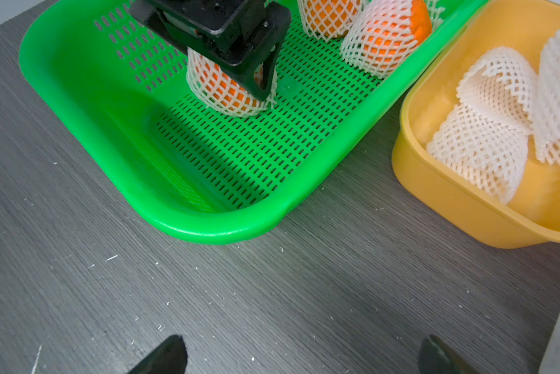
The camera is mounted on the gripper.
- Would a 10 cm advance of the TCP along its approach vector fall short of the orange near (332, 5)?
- Yes.
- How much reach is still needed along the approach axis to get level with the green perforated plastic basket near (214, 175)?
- Around 17.2 cm.
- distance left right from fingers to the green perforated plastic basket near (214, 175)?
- Left 9.6 cm.
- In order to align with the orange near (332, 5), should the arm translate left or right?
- Right.
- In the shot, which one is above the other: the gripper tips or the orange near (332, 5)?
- The orange near (332, 5).
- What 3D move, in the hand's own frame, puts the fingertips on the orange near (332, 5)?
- Right 2.7 cm, up 15.4 cm and forward 27.7 cm.
